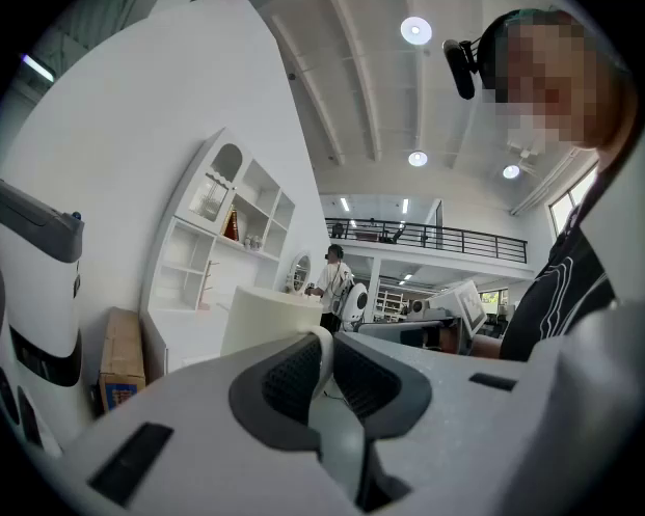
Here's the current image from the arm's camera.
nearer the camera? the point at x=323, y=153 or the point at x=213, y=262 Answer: the point at x=213, y=262
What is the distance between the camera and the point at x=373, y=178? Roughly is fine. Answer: around 5.3 metres
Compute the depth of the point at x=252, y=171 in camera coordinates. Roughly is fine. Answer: around 1.1 metres
